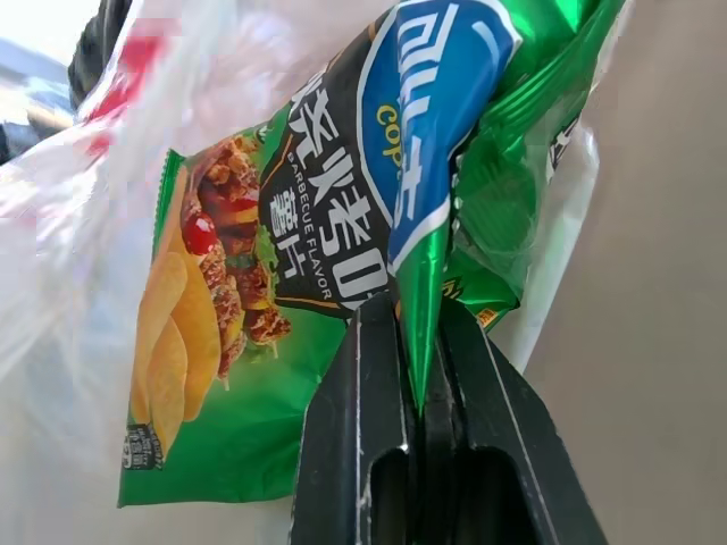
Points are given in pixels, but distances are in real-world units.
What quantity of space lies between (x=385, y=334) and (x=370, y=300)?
1.3cm

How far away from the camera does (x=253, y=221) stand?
0.387 feet

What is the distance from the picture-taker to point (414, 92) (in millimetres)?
68

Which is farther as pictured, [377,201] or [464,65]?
[377,201]

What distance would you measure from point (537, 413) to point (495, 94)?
4.8cm

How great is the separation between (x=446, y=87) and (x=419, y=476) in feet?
0.182

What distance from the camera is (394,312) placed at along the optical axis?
74mm

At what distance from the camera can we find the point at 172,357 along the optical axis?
0.443ft

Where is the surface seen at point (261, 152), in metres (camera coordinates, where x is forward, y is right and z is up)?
(0.121, -0.026, 0.032)

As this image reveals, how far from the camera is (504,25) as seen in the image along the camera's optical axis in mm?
66

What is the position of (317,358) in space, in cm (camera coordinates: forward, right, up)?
(12.1, -1.1, -2.3)

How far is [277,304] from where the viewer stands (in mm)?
127

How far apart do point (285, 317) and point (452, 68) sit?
0.081 meters

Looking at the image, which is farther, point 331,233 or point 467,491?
point 331,233

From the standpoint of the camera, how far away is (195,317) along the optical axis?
0.121 metres

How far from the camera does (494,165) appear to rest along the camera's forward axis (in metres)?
0.080

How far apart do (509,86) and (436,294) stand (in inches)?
1.37

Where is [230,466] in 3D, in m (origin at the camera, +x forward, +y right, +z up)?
(0.129, -0.037, -0.056)

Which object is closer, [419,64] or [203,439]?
[419,64]

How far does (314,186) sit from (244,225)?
0.020 metres

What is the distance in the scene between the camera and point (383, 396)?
61 millimetres
